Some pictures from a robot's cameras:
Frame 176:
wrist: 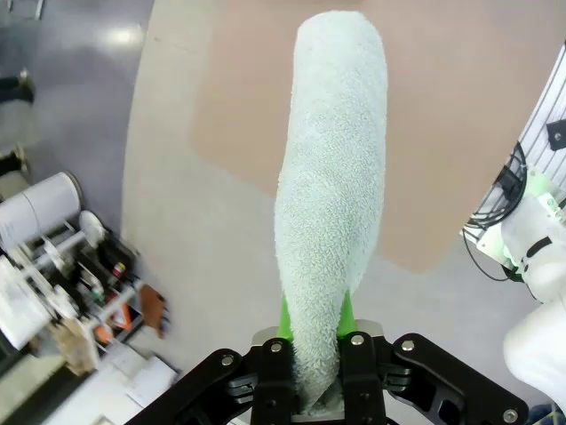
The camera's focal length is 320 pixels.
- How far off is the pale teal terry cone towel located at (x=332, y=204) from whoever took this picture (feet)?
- Depth: 0.5 feet.
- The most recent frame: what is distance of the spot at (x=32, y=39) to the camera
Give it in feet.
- 6.5 feet, roughly.
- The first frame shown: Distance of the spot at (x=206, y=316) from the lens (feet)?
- The spot at (x=206, y=316) sits about 8.0 feet away.
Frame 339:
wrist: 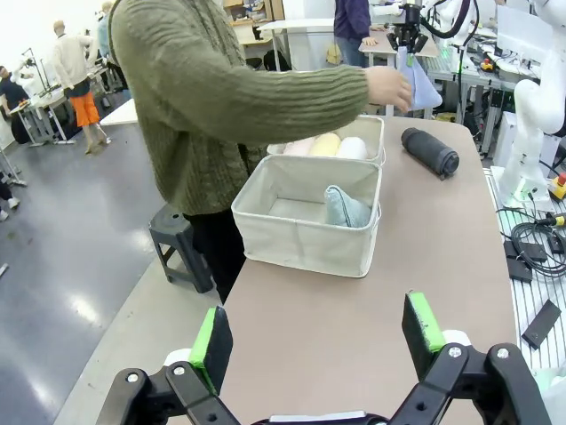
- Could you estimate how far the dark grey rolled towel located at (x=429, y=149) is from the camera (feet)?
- 2.8 feet from the camera.
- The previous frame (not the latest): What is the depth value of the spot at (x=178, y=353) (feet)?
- It's about 9.7 feet away.
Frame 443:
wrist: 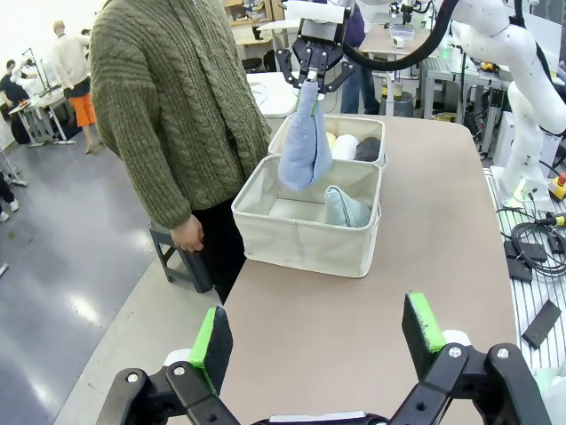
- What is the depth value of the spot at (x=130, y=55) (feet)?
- Its depth is about 1.7 feet.
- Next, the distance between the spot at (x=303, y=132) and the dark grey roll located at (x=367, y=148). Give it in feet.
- I'd say 1.2 feet.
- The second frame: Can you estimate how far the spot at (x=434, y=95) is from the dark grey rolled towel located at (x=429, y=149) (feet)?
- They're about 0.6 feet apart.
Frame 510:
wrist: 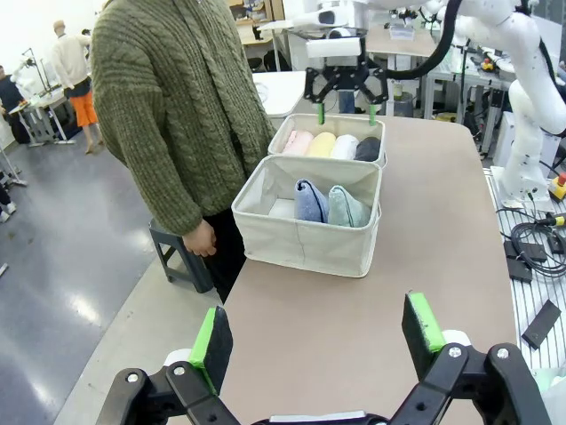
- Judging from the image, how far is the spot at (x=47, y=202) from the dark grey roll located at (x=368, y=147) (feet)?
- About 10.6 feet apart.
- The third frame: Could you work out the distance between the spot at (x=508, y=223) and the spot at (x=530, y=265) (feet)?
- Approximately 0.6 feet.
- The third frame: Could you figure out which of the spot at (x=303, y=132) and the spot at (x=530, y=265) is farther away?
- The spot at (x=530, y=265) is the more distant one.
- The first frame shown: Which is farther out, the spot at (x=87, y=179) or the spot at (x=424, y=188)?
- My answer is the spot at (x=87, y=179).
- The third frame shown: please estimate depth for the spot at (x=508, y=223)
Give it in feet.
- Depth: 2.8 feet.
